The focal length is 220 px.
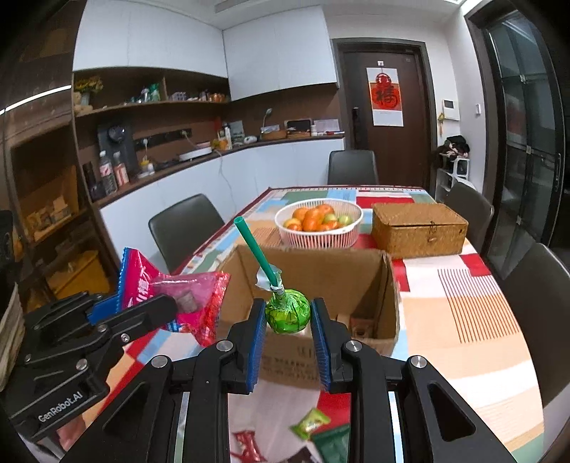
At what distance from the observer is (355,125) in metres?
2.00

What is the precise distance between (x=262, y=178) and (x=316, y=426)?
2124 millimetres

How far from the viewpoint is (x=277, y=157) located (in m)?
1.96

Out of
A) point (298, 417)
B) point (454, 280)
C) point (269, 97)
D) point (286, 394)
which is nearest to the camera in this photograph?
point (298, 417)

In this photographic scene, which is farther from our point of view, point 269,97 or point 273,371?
point 269,97

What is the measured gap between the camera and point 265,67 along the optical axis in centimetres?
150.7

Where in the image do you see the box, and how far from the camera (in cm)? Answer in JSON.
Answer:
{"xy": [342, 270], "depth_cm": 31.0}

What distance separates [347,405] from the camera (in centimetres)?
23.4

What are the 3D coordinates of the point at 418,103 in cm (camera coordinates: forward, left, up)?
(164.7, -136.6, 149.4)

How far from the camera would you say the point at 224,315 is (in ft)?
1.01

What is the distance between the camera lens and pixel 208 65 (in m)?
1.34

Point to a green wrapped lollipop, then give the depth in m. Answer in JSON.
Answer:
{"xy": [288, 315], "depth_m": 0.107}

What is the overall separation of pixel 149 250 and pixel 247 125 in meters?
1.77

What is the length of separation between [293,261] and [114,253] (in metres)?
0.98

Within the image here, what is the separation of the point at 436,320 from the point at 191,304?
400 millimetres

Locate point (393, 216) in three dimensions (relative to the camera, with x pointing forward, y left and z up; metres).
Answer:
(0.505, -0.263, 0.072)

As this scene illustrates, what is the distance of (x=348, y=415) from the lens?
22.0 centimetres

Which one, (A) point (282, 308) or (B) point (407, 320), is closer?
(A) point (282, 308)

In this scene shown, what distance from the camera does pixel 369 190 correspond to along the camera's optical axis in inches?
39.96
